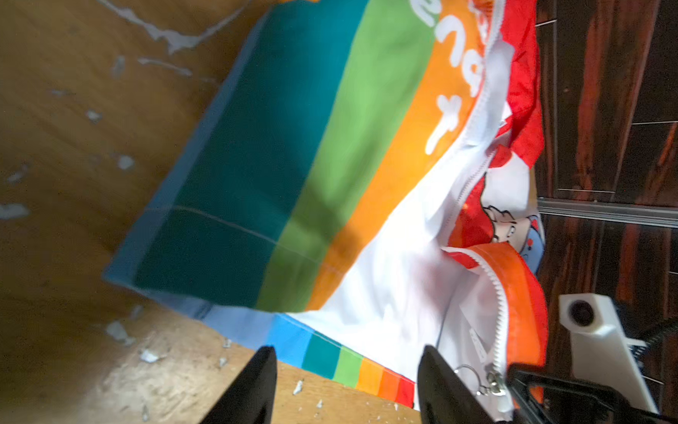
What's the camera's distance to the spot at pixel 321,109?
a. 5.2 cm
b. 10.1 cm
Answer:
b
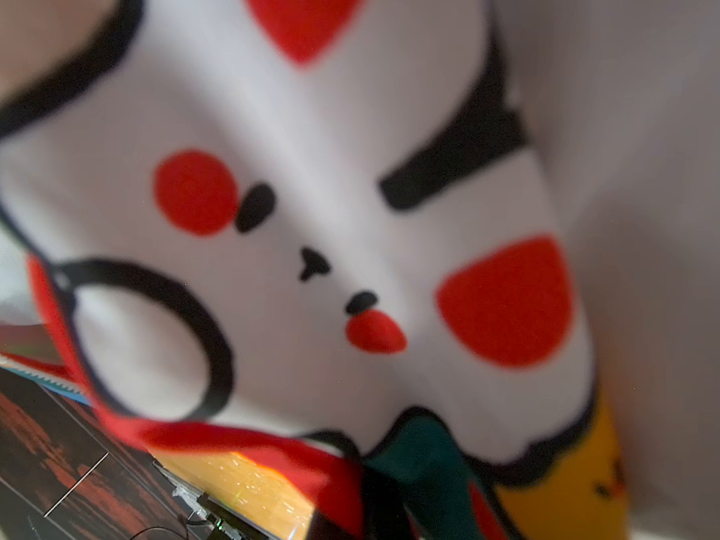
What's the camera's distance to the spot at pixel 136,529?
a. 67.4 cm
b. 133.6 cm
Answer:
a
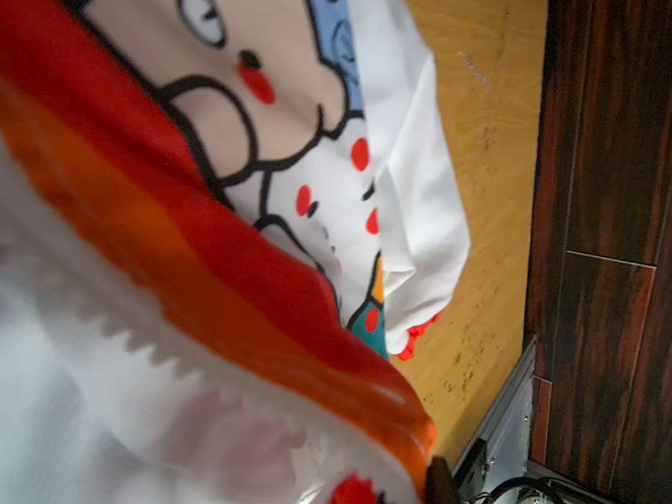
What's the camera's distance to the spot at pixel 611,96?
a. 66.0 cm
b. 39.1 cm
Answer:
b
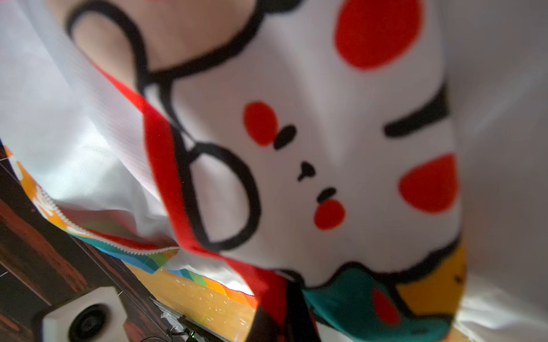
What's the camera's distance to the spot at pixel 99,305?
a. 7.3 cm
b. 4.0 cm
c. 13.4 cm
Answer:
c
